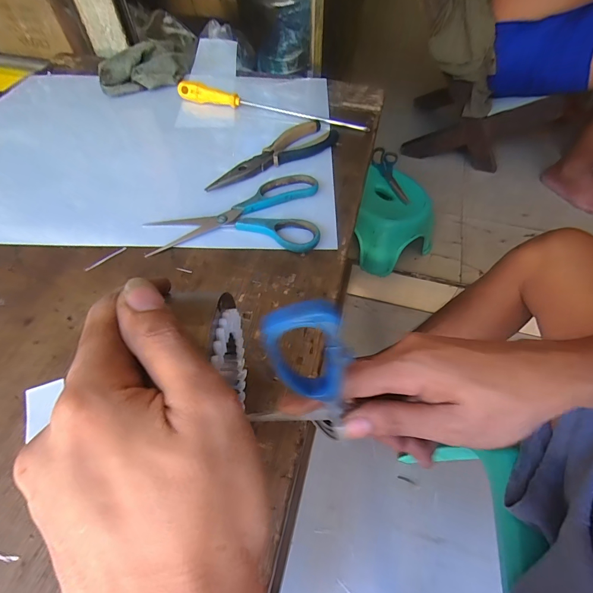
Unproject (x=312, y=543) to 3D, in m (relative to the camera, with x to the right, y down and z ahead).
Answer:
(0.036, 0.538, 0.727)

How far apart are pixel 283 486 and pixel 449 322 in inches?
17.59

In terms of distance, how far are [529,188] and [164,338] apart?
139.5 centimetres

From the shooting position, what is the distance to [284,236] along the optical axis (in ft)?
1.209

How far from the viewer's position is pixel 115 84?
0.543m

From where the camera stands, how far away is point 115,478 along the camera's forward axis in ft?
0.340

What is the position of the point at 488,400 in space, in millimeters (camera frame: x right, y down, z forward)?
(108, 59, 188)

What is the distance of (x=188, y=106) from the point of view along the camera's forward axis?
0.541 meters

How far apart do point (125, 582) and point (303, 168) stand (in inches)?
16.50

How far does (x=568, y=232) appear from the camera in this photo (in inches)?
19.44

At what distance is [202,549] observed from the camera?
101mm

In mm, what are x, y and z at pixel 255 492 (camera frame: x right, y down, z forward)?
(-14, 70, 119)

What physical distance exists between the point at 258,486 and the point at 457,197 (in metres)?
1.253

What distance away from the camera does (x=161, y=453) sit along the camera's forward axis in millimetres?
105

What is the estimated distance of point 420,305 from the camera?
1.065 meters

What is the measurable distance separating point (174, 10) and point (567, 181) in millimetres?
1649

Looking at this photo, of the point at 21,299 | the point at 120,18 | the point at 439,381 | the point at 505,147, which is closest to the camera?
the point at 439,381

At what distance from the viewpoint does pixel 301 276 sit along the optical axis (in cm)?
32.8

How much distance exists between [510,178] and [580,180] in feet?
0.644

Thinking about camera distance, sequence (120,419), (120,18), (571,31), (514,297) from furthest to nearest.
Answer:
1. (571,31)
2. (120,18)
3. (514,297)
4. (120,419)

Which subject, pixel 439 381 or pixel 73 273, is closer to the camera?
pixel 439 381

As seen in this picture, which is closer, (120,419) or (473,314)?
(120,419)

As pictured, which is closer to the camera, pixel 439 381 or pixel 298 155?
pixel 439 381
